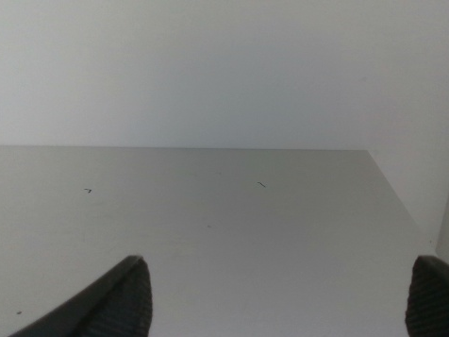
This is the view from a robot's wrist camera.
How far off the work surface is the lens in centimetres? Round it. 26 cm
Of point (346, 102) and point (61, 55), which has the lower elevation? Point (346, 102)
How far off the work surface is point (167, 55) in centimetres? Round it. 14 cm
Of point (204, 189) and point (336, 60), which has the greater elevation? Point (336, 60)
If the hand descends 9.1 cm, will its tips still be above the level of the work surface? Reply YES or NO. YES
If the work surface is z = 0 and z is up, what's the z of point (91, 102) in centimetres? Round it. 7 cm
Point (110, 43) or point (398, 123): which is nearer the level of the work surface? Point (398, 123)
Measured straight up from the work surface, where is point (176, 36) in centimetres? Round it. 17 cm
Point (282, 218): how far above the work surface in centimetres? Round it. 0 cm
